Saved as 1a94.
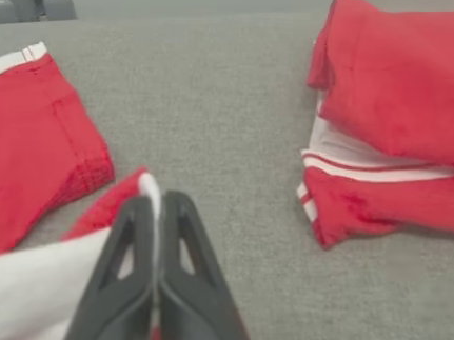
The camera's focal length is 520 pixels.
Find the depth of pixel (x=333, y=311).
8.8 inches
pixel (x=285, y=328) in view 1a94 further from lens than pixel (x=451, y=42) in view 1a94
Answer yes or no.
no
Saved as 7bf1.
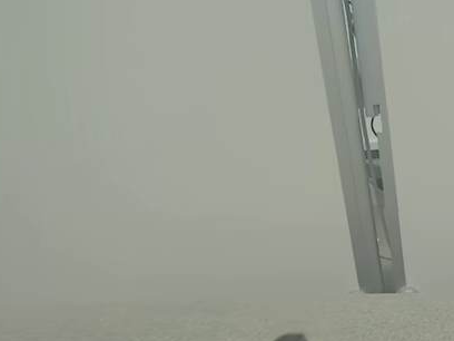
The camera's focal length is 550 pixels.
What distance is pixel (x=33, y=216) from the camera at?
40.3 inches
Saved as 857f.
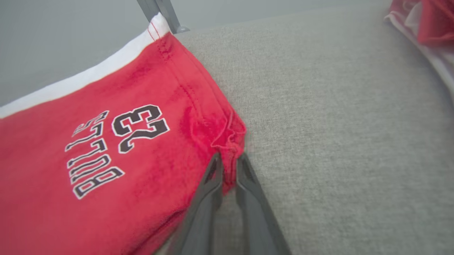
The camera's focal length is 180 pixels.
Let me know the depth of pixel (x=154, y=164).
3.7 inches
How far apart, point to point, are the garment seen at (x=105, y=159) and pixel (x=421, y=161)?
6.4 inches
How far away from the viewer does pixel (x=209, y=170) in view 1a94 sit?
10.9 inches
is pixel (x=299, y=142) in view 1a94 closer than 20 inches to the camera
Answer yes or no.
yes
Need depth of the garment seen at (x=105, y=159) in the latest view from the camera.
3.9 inches
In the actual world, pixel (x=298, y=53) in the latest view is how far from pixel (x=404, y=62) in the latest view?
2.8 inches
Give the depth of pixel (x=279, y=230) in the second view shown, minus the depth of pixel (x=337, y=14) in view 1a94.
20.3 inches
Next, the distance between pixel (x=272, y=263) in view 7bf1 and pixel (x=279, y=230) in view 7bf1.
2.2 inches
